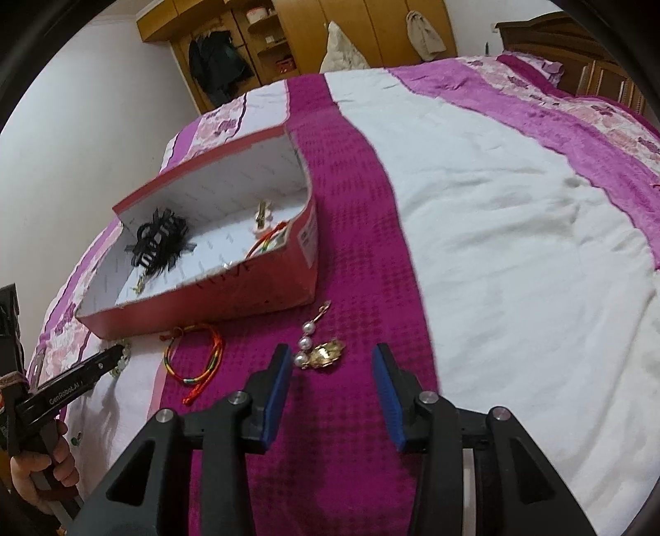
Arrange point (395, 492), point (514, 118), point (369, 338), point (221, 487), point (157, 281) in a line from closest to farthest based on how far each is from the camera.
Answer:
point (221, 487) < point (395, 492) < point (369, 338) < point (157, 281) < point (514, 118)

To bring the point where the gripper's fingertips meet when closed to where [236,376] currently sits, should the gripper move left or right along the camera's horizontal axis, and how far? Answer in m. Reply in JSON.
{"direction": "left", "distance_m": 0.057}

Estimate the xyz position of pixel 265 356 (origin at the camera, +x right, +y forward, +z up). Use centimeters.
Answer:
(-3.9, 14.4, -4.2)

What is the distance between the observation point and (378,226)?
7.57 inches

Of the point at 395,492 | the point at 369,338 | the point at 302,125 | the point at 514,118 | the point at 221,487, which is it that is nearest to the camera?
the point at 221,487

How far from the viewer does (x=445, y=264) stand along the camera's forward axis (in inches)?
5.87

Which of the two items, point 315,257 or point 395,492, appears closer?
point 395,492

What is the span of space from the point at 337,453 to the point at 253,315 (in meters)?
0.105

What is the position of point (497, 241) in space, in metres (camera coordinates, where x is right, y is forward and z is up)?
(0.116, 0.147, 0.031)

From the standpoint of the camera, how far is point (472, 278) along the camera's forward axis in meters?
0.136

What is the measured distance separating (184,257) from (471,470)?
29.9 centimetres

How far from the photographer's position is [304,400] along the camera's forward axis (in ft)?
0.393

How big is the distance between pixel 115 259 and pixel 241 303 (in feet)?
0.818

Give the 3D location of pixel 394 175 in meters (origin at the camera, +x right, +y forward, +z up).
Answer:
(0.065, 0.233, 0.111)

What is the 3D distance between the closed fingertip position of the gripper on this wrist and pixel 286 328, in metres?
0.040

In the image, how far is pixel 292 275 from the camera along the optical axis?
0.147 m

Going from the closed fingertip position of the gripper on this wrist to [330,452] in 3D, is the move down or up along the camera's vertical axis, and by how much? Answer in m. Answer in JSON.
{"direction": "down", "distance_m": 0.040}

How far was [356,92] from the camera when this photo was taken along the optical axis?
74.9 cm

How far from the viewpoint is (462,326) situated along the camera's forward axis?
12.1 cm

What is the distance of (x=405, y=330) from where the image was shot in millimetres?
131

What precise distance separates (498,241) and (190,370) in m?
0.229

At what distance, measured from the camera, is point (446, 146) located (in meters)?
0.262

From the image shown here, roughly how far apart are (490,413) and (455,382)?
4.1 centimetres

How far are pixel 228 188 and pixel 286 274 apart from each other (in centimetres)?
17.7

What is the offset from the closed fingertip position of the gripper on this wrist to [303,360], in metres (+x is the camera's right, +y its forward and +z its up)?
(-0.016, 0.004, -0.004)

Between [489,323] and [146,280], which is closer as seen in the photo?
[489,323]
